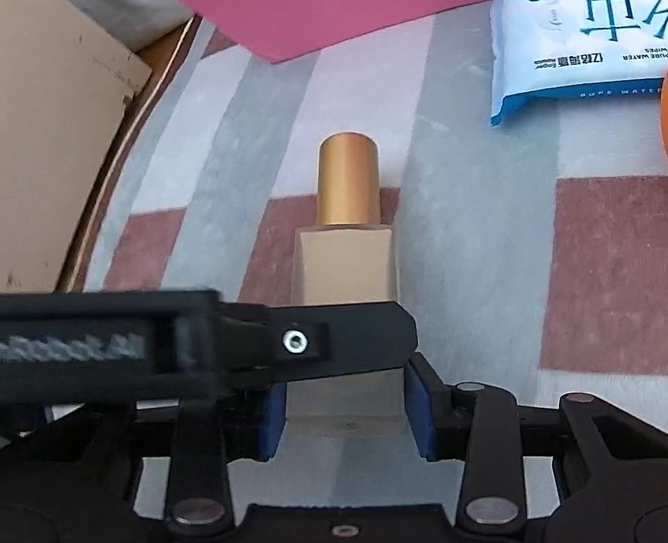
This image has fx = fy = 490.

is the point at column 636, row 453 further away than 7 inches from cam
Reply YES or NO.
NO

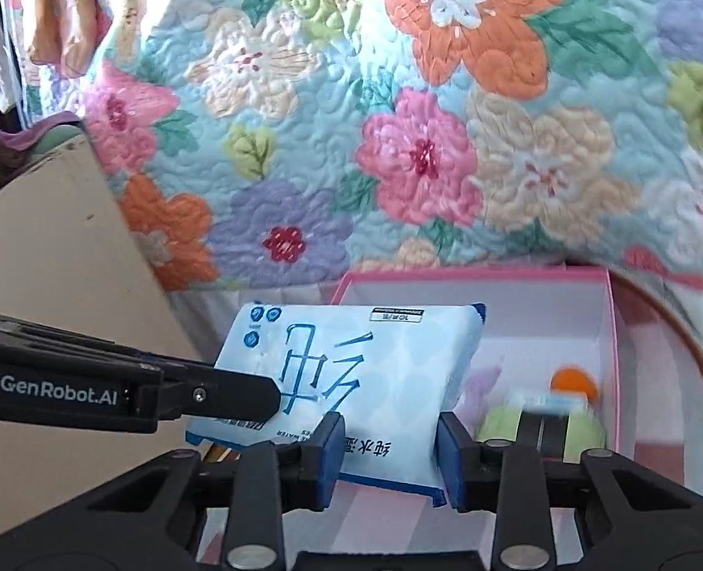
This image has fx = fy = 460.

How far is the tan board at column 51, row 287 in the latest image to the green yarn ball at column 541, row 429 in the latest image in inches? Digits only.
17.9

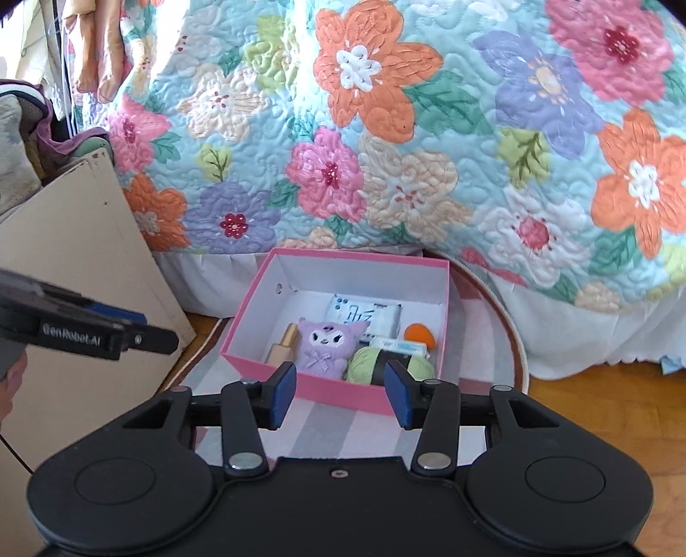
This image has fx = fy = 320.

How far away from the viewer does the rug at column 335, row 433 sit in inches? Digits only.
16.6

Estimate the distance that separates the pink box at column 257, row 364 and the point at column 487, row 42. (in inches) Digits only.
17.8

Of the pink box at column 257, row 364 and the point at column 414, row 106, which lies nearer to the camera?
point at column 414, row 106

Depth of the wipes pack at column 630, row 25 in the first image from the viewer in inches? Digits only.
6.0

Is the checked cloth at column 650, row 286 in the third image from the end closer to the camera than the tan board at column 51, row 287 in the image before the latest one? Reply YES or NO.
YES

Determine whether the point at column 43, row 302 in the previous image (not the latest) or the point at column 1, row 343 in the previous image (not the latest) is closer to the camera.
point at column 1, row 343 in the previous image (not the latest)

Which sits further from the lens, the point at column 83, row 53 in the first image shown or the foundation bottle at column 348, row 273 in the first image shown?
point at column 83, row 53 in the first image shown

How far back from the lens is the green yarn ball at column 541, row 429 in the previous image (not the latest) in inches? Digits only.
13.9

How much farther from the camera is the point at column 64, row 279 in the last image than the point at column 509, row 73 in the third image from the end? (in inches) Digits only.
5.3

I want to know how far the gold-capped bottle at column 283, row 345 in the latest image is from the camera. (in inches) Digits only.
19.8

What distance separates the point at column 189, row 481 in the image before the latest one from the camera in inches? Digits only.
3.1

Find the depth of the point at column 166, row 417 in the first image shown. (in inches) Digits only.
3.6

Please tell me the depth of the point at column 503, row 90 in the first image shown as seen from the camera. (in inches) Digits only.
7.0

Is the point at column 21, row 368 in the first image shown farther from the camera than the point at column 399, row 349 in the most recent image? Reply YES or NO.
NO

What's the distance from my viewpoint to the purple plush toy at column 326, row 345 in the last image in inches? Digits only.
17.3

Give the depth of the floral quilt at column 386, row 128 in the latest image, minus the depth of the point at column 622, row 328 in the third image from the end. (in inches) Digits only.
7.3

